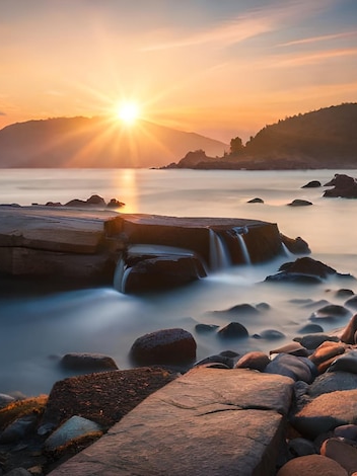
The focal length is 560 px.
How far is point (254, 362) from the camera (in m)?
5.301
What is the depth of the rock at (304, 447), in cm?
359.0
